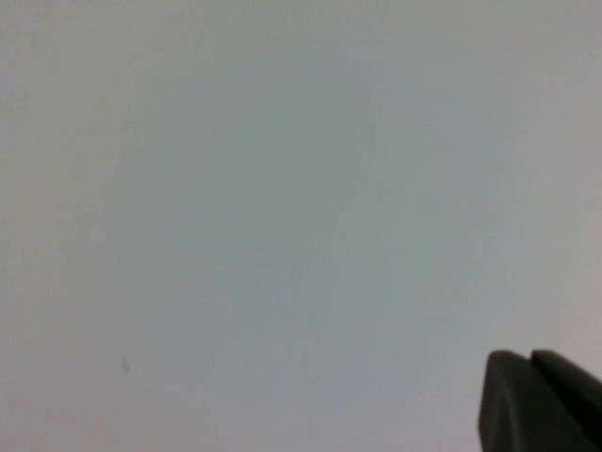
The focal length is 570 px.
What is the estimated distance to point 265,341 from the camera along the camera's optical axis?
1.024 feet

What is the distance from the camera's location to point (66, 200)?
295 mm

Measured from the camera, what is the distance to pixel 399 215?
0.301 meters

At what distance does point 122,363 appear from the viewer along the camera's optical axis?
0.313m

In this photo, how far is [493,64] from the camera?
0.953ft

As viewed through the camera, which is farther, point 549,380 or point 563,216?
point 563,216

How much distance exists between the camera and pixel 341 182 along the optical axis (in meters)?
0.297

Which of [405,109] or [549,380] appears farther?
[405,109]

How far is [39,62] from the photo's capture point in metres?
0.284

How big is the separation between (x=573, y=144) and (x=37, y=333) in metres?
0.301

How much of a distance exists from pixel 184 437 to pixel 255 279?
0.101 metres

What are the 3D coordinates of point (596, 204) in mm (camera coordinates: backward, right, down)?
(-304, 161, -15)

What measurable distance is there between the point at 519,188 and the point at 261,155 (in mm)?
136

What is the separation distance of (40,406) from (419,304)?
21.6 centimetres

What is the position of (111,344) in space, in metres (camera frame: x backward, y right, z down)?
(-0.310, -0.099, 0.061)

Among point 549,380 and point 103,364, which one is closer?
point 549,380

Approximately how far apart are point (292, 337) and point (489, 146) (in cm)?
14.6

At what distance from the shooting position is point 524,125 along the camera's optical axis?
296mm

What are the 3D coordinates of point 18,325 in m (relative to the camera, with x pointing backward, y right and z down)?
(-0.307, -0.147, 0.050)

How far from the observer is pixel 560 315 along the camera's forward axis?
1.033 ft
